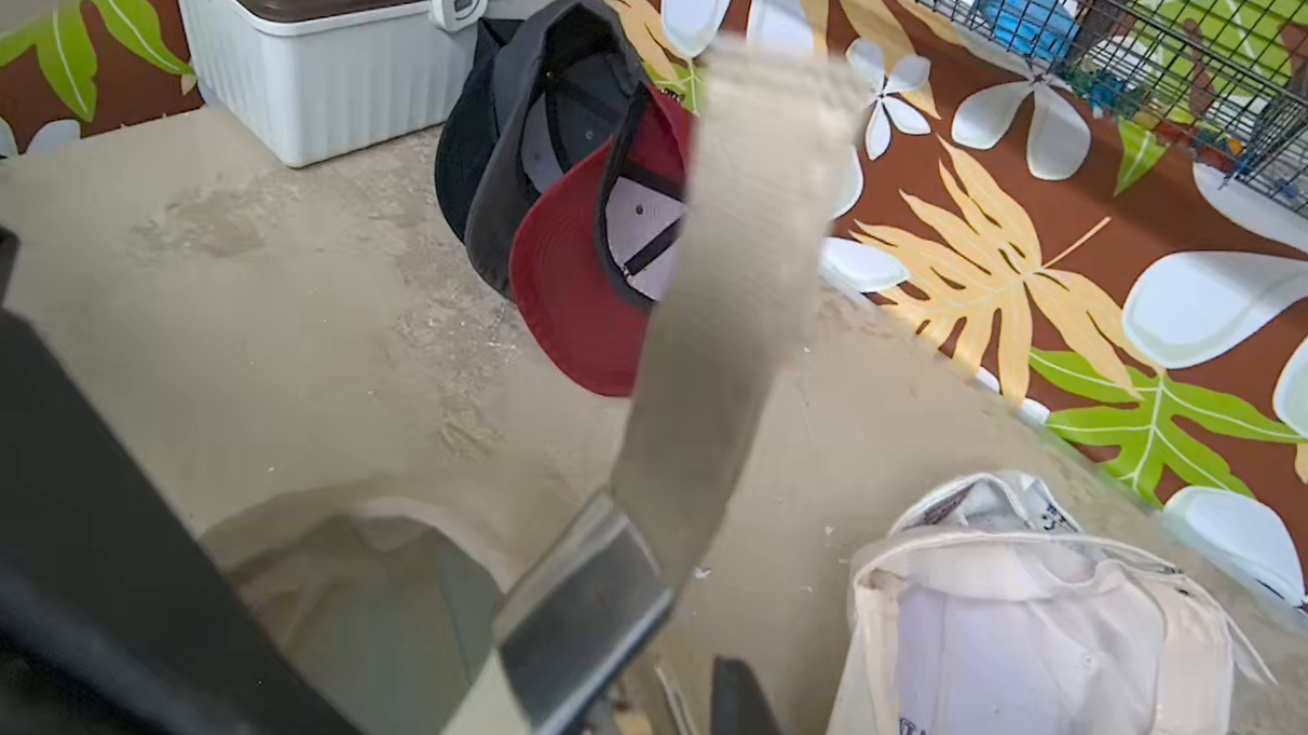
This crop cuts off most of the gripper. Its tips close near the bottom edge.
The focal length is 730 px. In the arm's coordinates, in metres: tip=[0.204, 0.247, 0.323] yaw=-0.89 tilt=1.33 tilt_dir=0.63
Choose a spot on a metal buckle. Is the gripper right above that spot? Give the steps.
Metal buckle: pixel (583, 636)
Where the gripper would land: (644, 710)
Offset right in the picture ≈ -0.012 m
Offset up in the picture ≈ -0.002 m
Picture right, in the arm's axes = (cos(yaw), sin(yaw)) = (cos(-0.89), sin(-0.89)) = (0.629, -0.777)
Picture up, in the arm's axes = (-sin(yaw), cos(yaw)) = (0.777, 0.629)
Move = offset right · picture right + offset up · picture up = -0.012 · (0.629, -0.777) + (-0.002) · (0.777, 0.629) = (-0.009, 0.008) m
New position = tip + move = (0.204, 0.247) + (-0.009, 0.008) = (0.195, 0.255) m
Length of the move = √((-0.009)² + 0.008²) = 0.012 m
Lined up (within 0.02 m)? 0.012 < 0.02, so yes
